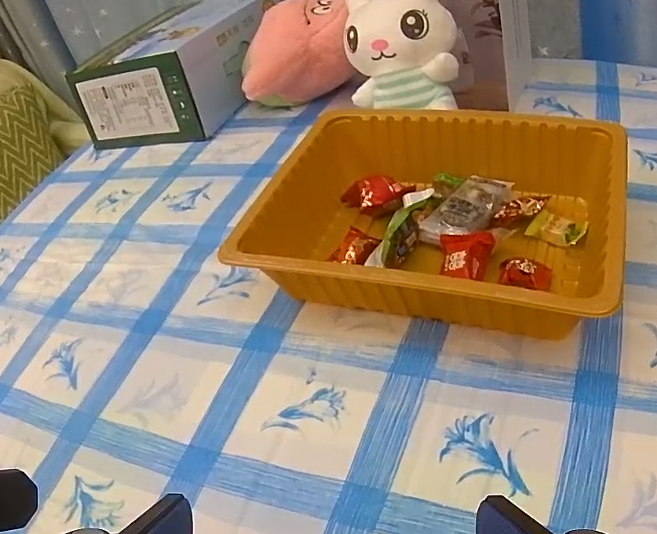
camera range to the pink plush at (297, 44)	674 millimeters
the orange plastic tray at (282, 205)–the pink plush at (297, 44) distance	296 millimeters
camera-to-grey box at (494, 24) distance	558 millimeters
the green-and-white box at (164, 79)/the white bunny plush at (403, 40) farther from lens	the green-and-white box
